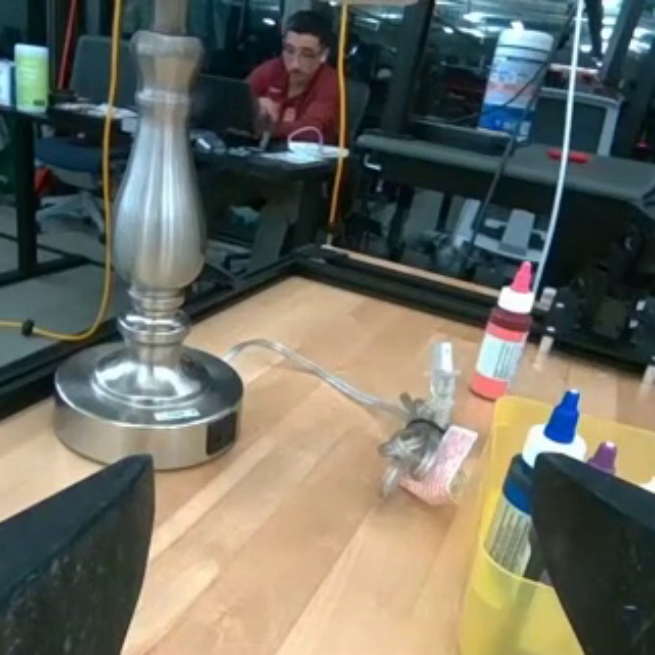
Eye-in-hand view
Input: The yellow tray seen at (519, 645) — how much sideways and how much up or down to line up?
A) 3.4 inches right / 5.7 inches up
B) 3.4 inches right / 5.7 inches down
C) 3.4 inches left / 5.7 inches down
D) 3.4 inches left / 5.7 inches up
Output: B) 3.4 inches right / 5.7 inches down
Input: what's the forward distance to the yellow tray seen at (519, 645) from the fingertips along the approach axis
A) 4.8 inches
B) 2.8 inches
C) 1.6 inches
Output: A) 4.8 inches
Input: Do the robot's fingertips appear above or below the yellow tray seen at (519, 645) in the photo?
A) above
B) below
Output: A) above
